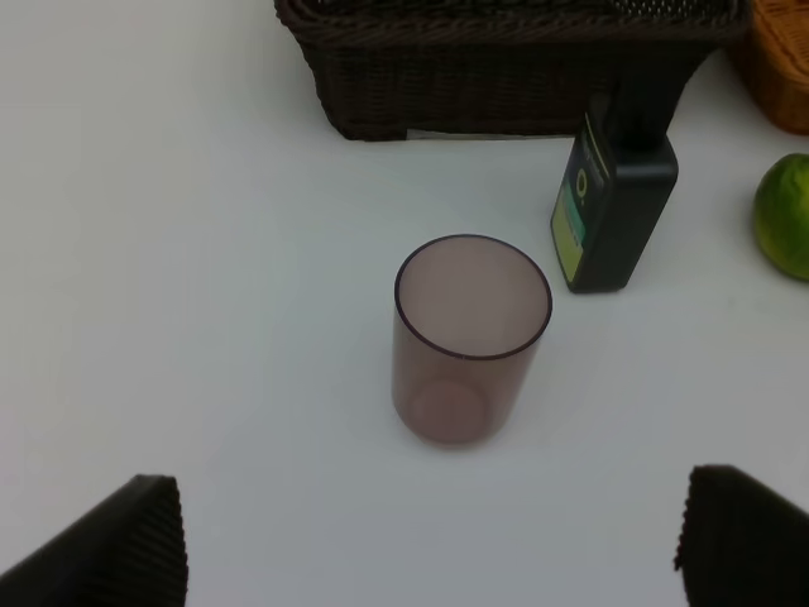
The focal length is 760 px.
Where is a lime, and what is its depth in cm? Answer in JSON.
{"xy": [781, 195], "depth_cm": 48.1}
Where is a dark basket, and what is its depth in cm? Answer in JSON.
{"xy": [400, 66], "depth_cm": 49.0}
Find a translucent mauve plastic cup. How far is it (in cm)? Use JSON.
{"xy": [473, 296], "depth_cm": 38.4}
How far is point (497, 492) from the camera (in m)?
0.389
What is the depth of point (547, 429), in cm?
41.5
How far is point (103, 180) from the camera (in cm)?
51.5
